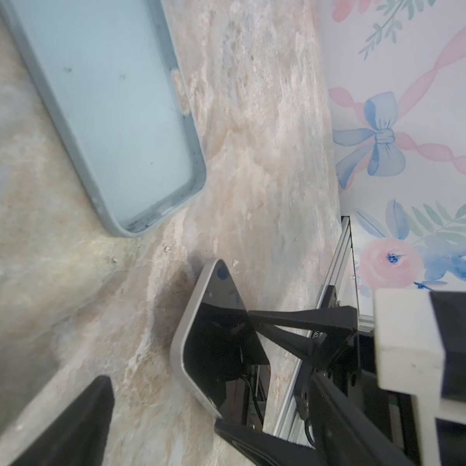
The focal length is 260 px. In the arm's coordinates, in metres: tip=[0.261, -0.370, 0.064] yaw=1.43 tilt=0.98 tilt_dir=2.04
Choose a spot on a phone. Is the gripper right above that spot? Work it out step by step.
Phone: pixel (216, 334)
Where the gripper would land: (122, 352)
Gap right in the image ≈ 0.055 m
Gap up in the image ≈ -0.002 m
Image right, in the arm's axes = (cos(yaw), sin(yaw)) = (cos(1.43), sin(1.43)) = (0.140, 0.990)
Image up, in the arm's axes = (-sin(yaw), cos(yaw)) = (-0.990, 0.140)
Move = gap right × image right + gap up × image up = 0.055 × (0.140, 0.990) + (-0.002) × (-0.990, 0.140) = (0.010, 0.054) m
Goal = tip + move = (0.261, -0.370) + (0.010, 0.054) = (0.271, -0.316) m
Distance to move = √(0.010² + 0.054²) = 0.055 m
Lined up (within 0.02 m)? 0.055 ≥ 0.02, so no
